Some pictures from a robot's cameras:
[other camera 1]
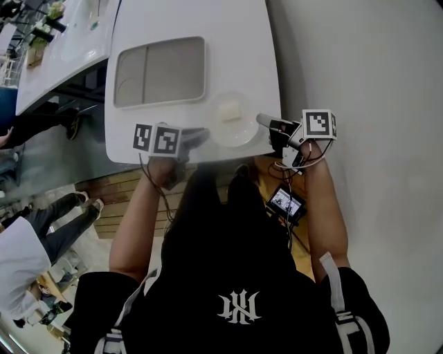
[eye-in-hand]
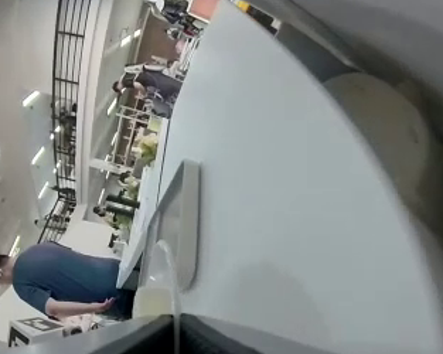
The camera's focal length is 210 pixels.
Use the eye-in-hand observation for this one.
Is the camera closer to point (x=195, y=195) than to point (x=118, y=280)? Yes
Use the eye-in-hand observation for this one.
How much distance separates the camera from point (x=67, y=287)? 0.878 metres
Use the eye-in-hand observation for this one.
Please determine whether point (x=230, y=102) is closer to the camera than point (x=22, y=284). Yes
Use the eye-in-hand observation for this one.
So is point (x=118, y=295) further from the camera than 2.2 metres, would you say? No
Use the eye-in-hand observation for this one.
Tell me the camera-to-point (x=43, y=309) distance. 0.737 metres
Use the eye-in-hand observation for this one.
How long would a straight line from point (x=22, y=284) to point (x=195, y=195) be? 1.249 metres
